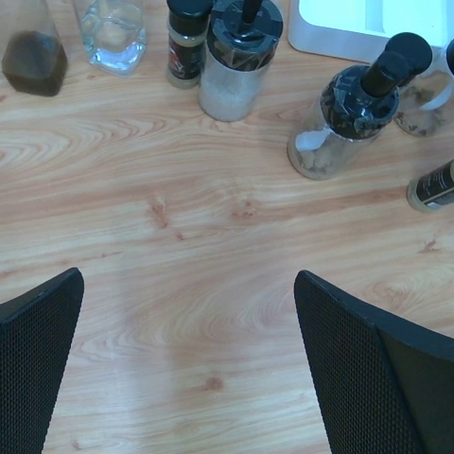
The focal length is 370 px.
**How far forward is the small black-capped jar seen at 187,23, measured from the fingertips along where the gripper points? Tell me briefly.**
Roughly 259 mm ahead of the tips.

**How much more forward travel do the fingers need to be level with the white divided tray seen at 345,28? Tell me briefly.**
About 333 mm.

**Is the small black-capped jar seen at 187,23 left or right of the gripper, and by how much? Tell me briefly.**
3 mm left, more or less.

